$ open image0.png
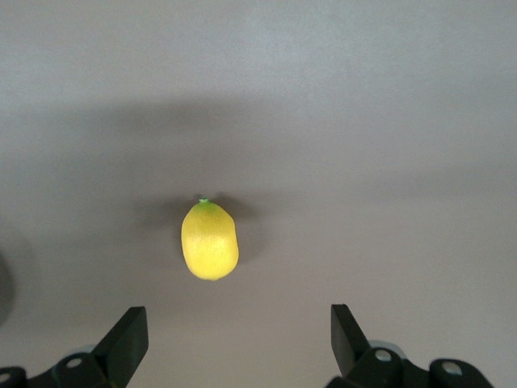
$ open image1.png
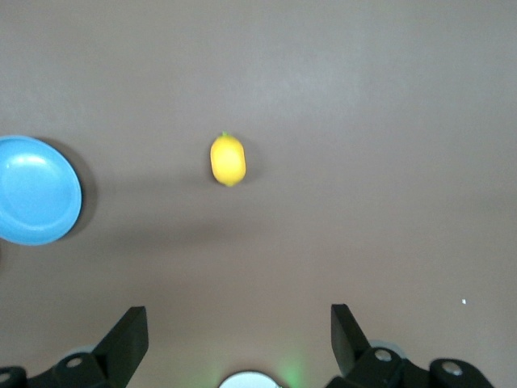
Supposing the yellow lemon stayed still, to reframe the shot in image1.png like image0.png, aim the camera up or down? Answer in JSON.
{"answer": "up"}
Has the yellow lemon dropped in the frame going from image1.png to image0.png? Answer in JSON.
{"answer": "yes"}
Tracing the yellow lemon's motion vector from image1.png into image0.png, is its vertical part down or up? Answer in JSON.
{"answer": "down"}
